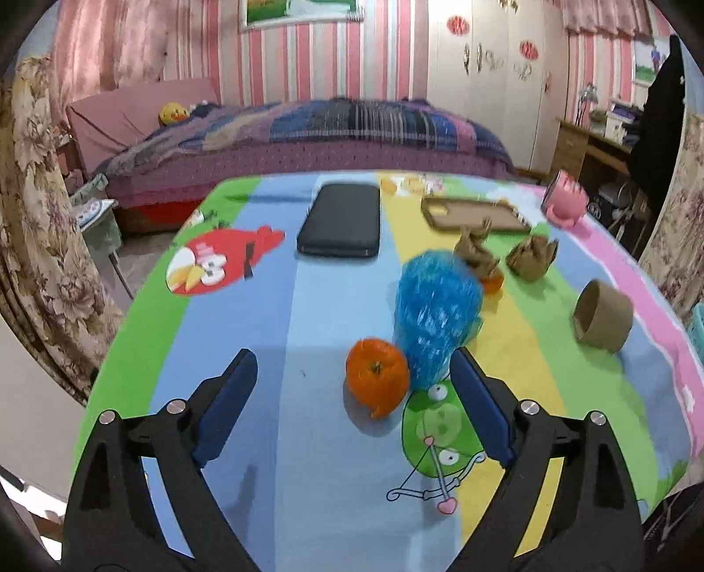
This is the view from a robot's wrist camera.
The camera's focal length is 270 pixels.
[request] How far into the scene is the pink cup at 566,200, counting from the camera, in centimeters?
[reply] 32
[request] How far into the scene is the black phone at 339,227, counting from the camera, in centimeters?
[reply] 27
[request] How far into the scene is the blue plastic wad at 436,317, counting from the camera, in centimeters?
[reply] 16
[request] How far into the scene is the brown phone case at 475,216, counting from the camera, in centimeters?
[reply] 33
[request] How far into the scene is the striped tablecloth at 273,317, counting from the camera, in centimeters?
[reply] 20
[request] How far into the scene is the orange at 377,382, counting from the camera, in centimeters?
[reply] 14
